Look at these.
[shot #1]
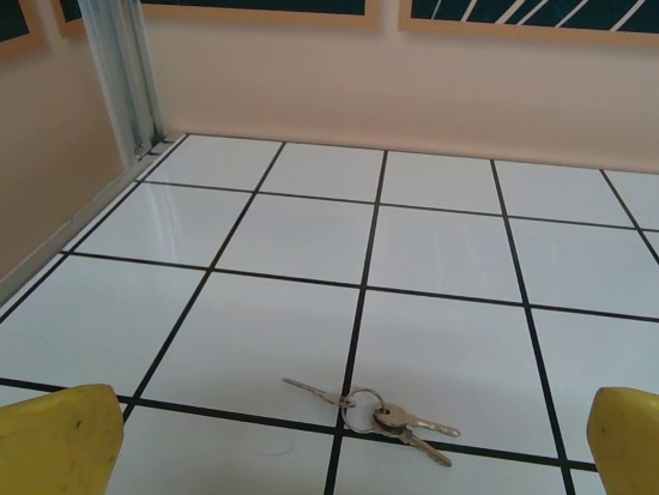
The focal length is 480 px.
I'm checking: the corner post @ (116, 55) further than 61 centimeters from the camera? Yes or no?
No
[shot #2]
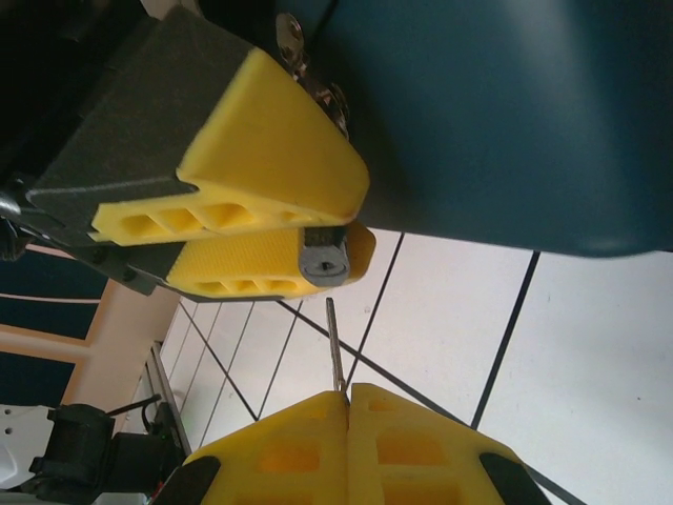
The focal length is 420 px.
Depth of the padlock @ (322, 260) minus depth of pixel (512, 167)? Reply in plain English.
Something like 3.9 centimeters.
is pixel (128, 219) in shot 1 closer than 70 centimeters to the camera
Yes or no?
Yes
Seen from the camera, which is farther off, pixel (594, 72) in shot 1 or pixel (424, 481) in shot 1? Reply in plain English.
Pixel (594, 72) in shot 1 is further.
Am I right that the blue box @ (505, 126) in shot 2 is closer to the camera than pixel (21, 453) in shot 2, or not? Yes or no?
Yes
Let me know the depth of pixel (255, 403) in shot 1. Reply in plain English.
Approximately 22.9 centimeters.
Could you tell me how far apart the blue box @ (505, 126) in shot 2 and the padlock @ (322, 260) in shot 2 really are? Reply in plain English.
Straight line: 5.5 centimeters.
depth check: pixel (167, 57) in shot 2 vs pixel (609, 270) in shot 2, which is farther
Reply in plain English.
Pixel (609, 270) in shot 2 is deeper.
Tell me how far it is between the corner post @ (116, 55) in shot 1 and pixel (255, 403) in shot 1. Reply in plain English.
Around 38.3 centimeters.
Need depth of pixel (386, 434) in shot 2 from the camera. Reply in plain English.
It's roughly 6.9 centimeters from the lens.
